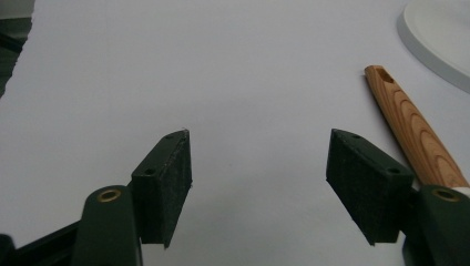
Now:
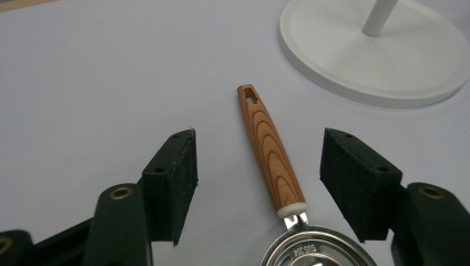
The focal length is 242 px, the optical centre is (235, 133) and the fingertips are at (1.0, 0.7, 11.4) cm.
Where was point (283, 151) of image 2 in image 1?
[433, 131]
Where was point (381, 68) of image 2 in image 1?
out of view
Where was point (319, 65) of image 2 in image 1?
[452, 61]
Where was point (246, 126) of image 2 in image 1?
[380, 105]
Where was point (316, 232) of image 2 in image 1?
out of view
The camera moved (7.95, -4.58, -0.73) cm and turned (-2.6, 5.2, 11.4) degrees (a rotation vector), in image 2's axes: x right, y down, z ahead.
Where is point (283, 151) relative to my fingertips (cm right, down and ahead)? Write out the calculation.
In image 1: (433, 131)
Lens distortion: small
With the camera's turn undone = (433, 131) rotated by (2.6, -5.2, -11.4) degrees = (395, 86)
Shift in x = 395 - 283 = 112 px
Pixels from centre = 395 - 235 = 160 px
Depth = (focal length · move right - pixels from centre · move ahead) / shift = (242 · 7.95 - 160 · (-0.73)) / 112 = (1923.9 - (-116.8)) / 112 = 2040.7 / 112 = 18.2 cm
Right of the camera = (x - centre x) · depth / focal length = (283 - 235) · 18.2 / 242 = 3.6 cm
Down from the camera = (y - centre y) · depth / focal length = (151 - 133) · 18.2 / 242 = 1.4 cm
Offset = (right, down, depth) - fingertips = (3.6, 1.4, 18.2) - (1.0, 0.7, 11.4) = (2.6, 0.7, 6.8) cm
Would closing now pinch that exact spot? no
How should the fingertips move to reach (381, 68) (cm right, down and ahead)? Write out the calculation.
In image 1: out of view, so can't triangulate
Depth ≈ 24.4 cm
Right of the camera ≈ 15.0 cm
Down from the camera ≈ -6.7 cm
Offset = (right, down, depth) - fingertips = (15.0, -6.7, 24.4) - (1.0, 0.7, 11.4) = (14.0, -7.4, 13.0) cm
Would closing now pinch that exact spot? no
